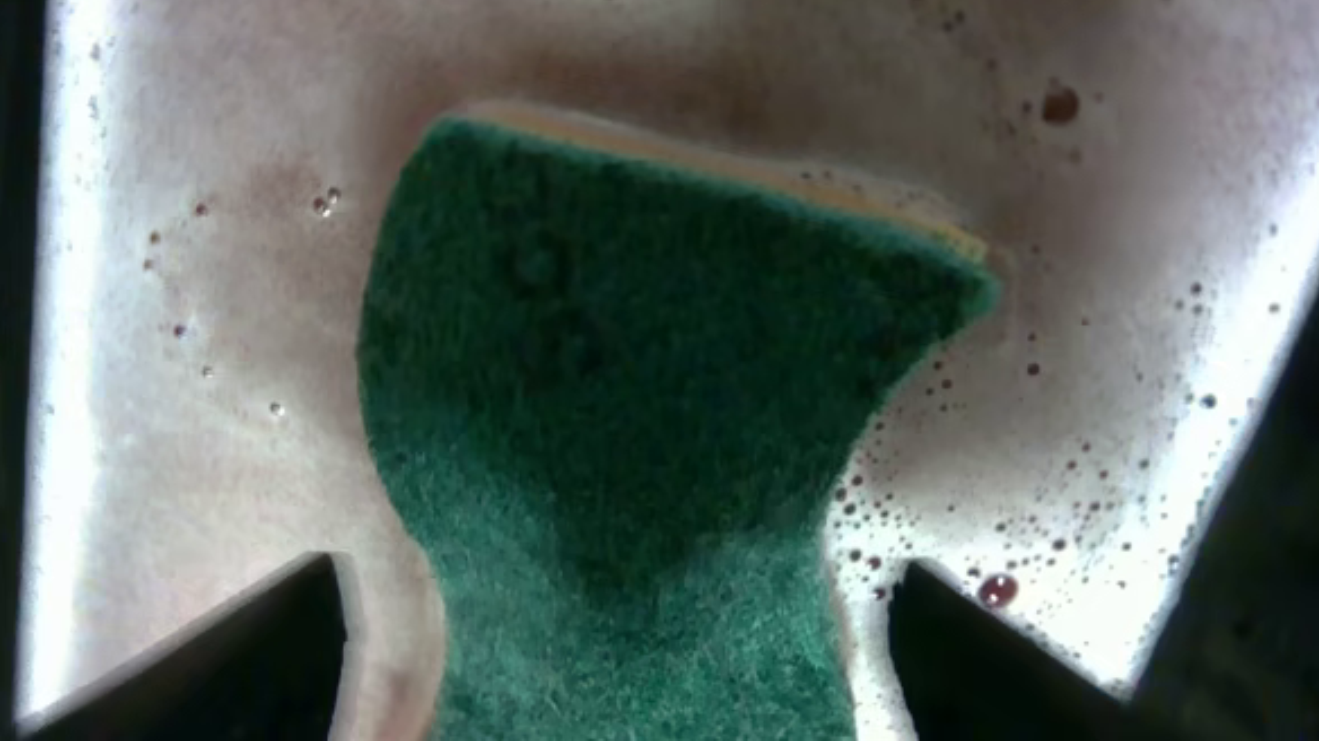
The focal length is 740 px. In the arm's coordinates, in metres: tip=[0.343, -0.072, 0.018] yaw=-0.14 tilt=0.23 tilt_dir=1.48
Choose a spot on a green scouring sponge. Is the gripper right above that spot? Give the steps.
Green scouring sponge: at (658, 382)
Spot straight below the gripper: (612, 594)
Error right in the picture ≈ 0.006 m
Error up in the picture ≈ 0.031 m
Picture right, in the arm's axes = (cos(yaw), sin(yaw)) = (cos(-0.14), sin(-0.14)) = (0.990, -0.140)
Picture up, in the arm's axes = (-sin(yaw), cos(yaw)) = (0.140, 0.990)
Move = error right * picture right + error up * picture up = 0.006 * (0.990, -0.140) + 0.031 * (0.140, 0.990) = (0.010, 0.030) m
New position = tip + move = (0.343, -0.072) + (0.010, 0.030) = (0.353, -0.042) m
Length of the move = sqrt(0.010^2 + 0.030^2) = 0.032 m
Lined up (within 0.02 m)? 0.032 >= 0.02, so no
